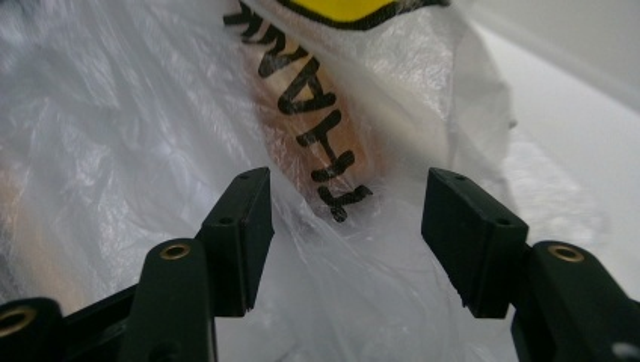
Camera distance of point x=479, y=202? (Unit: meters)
0.080m.

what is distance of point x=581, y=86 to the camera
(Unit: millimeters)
Somewhere near 270mm.

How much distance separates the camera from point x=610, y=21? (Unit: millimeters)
Point x=610, y=21 sits about 250mm away.

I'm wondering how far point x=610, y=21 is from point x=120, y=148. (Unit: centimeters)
Roughly 37.2cm in a straight line.

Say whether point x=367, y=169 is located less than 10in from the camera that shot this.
Yes

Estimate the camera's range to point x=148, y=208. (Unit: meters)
Around 0.202m.

